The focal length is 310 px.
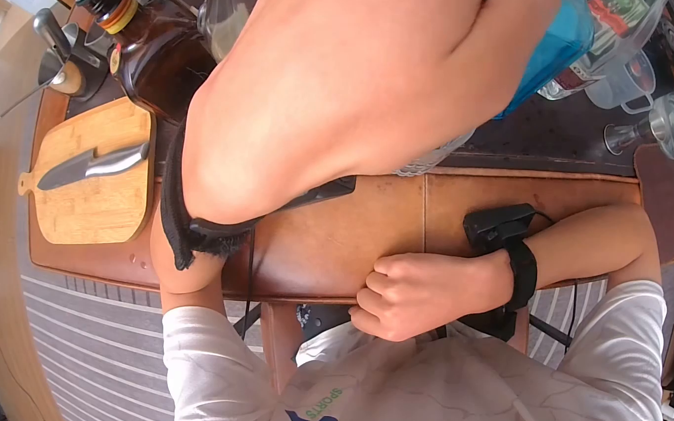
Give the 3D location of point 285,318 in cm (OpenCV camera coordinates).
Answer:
(-10.7, 21.5, 57.5)

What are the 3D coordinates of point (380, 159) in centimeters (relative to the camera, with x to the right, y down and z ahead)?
(1.2, -1.4, 8.4)

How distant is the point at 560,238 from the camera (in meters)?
0.232

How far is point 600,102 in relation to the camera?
0.271m

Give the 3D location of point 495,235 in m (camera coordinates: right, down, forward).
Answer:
(0.141, 0.023, 0.246)

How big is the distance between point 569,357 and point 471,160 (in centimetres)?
26.5

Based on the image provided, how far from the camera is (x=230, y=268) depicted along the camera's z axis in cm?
29.3

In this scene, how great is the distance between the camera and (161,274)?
23.8 cm

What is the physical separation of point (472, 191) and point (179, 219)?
265 millimetres

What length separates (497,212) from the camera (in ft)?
0.848

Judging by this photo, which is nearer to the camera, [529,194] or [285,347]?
[529,194]

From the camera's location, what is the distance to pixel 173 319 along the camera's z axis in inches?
8.54

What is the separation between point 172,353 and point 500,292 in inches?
11.27

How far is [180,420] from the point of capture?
0.174 metres

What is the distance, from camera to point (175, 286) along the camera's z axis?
23.2 centimetres

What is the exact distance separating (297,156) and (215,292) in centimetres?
22.7

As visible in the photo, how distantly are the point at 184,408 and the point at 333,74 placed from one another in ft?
0.811

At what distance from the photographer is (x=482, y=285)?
23.3cm

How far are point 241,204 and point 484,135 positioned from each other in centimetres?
28.0
